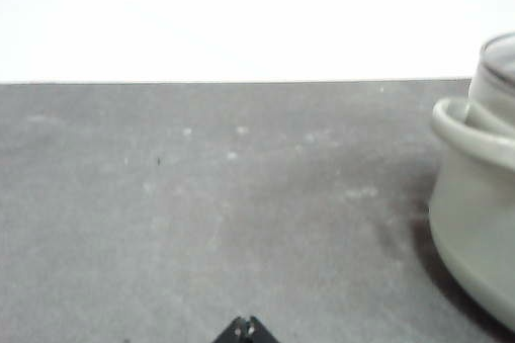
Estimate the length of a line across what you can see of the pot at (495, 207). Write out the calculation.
Real size ≈ 18.5 cm
Opposite edges: (495, 38), (495, 316)
Apparent size = 316 − 38 = 278 px
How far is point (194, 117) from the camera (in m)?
0.57
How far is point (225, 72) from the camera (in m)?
0.70
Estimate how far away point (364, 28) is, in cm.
68.0
